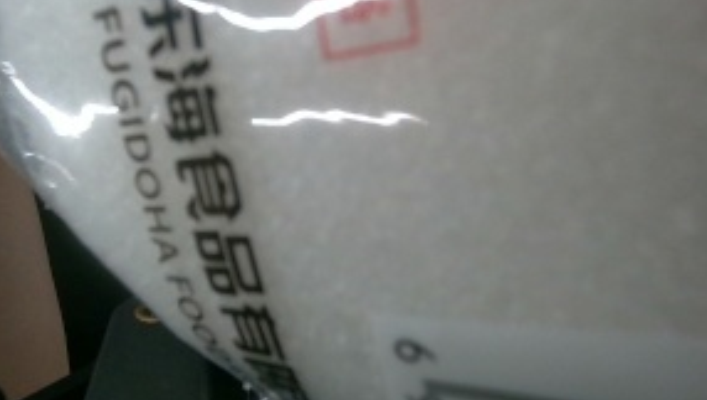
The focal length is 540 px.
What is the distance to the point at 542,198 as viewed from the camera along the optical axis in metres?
0.048

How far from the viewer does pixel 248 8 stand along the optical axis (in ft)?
0.169

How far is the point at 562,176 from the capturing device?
47mm

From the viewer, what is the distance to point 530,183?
48 mm

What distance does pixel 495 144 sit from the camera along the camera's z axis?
0.048m

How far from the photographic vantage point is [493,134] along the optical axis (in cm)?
4.7

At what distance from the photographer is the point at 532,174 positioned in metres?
0.047
